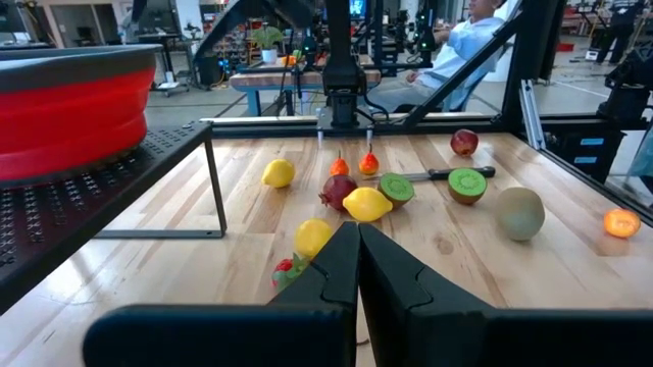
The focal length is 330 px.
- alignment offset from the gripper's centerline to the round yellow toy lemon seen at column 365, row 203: right 3.5 centimeters, down 10.4 centimeters
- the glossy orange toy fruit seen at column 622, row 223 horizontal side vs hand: right
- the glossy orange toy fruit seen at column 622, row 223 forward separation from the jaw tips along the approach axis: 23.4 centimeters
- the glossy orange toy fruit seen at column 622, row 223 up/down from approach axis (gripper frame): down 10.8 centimeters
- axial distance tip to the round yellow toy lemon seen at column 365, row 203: 28.2 centimeters
